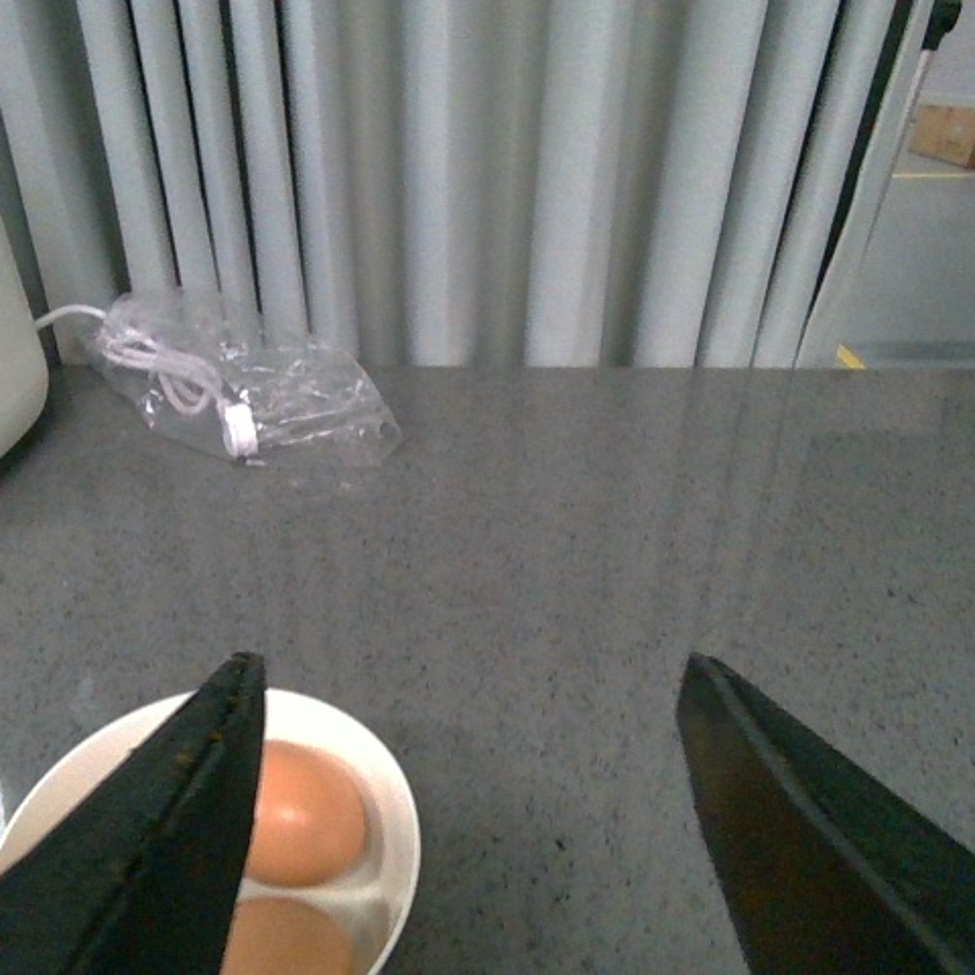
What lateral offset do the fingertips have to make up to be aligned with the egg at [303, 815] (centimetres)? Just the number. Positive means right.
-3.5
Tell me the end-effector-frame translation to the bowl at [391, 795]. In centimetres, please. Just the number. Use signs: + is right and up and forward.
(-1.0, -12.7, 8.8)
From the gripper's perspective, how far above or below its aim is the egg at [303, 815] (centimetres)? Just the number. Use signs: + is up.
-13.1
With 17 centimeters more along my pointing direction, would I still be short of the egg at [303, 815]? Yes or no?
No.
